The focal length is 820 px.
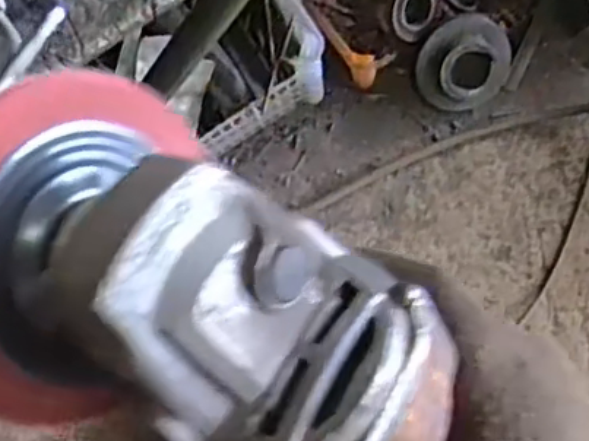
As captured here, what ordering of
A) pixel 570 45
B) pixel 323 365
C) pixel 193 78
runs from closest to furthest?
pixel 323 365 < pixel 193 78 < pixel 570 45

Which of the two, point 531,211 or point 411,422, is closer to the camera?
point 411,422

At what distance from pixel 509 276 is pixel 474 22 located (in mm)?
364

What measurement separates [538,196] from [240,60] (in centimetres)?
47.6

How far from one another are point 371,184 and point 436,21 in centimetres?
24.8

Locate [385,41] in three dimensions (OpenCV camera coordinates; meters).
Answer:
(0.126, -0.248, 1.138)

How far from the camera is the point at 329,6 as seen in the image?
1108 millimetres

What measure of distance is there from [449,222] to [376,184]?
120 millimetres

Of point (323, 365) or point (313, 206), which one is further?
point (313, 206)

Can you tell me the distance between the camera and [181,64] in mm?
591

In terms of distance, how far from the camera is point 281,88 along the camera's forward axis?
103.0 centimetres

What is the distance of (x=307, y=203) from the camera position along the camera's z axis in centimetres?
120.4

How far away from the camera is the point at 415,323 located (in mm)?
205

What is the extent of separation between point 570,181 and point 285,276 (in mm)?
1075

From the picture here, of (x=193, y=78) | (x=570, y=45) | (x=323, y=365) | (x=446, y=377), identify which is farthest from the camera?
(x=570, y=45)

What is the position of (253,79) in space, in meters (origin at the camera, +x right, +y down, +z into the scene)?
(-0.052, -0.181, 1.056)

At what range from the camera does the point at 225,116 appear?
41.85 inches

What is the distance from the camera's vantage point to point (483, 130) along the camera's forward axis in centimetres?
119.3

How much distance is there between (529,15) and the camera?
45.36 inches

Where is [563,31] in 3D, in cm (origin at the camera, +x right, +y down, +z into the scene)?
(38.1, -26.8, 116.0)

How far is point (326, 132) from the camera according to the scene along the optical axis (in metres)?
1.211

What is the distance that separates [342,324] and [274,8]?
899 millimetres
